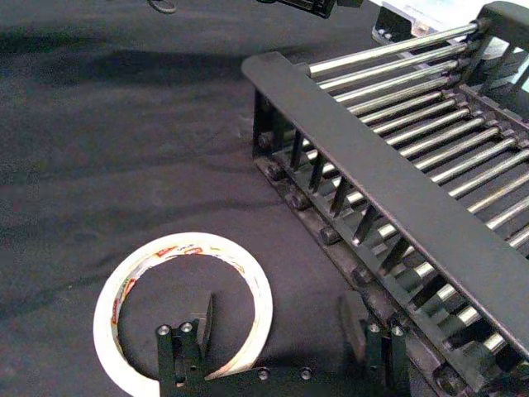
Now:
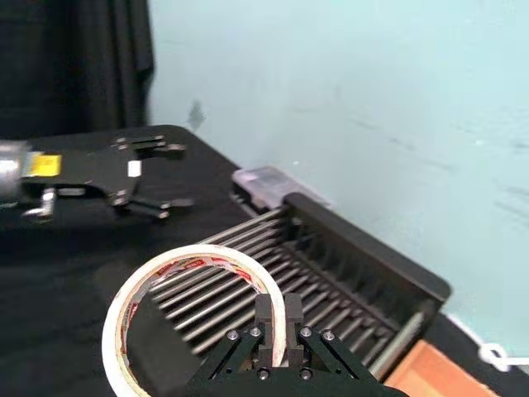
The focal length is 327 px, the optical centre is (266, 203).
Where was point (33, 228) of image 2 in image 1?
[144, 51]
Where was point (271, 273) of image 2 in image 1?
[444, 120]
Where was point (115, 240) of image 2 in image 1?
[236, 70]
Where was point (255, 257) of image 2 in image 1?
[420, 100]
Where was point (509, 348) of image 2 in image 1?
out of view
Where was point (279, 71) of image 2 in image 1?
out of view
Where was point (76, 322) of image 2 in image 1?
[204, 148]
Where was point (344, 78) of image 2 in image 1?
out of view
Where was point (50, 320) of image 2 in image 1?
[175, 142]
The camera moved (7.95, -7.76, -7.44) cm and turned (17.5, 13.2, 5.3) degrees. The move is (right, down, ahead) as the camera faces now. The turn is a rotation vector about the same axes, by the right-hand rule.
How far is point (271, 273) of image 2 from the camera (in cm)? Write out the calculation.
Match in image 1: (444, 120)
Lens distortion: small
Corrected for the turn = (444, 120) rotated by (-17.5, -13.2, -5.3) degrees = (349, 214)
Disparity in x = 349 - 271 = 78 px
Pixels from centre = 349 - 266 = 83 px
Depth = (focal length * move right - pixels from centre * move ahead) / disparity = (327 * 7.95 - 83 * (-7.44)) / 78 = (2599.65 - (-617.52)) / 78 = 3217.17 / 78 = 41.2 cm
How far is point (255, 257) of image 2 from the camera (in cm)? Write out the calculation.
Match in image 1: (420, 100)
Lens distortion: small
Corrected for the turn = (420, 100) rotated by (-17.5, -13.2, -5.3) degrees = (326, 198)
Disparity in x = 326 - 255 = 71 px
Pixels from centre = 326 - 266 = 60 px
Depth = (focal length * move right - pixels from centre * move ahead) / disparity = (327 * 7.95 - 60 * (-7.44)) / 71 = (2599.65 - (-446.4)) / 71 = 3046.05 / 71 = 42.9 cm
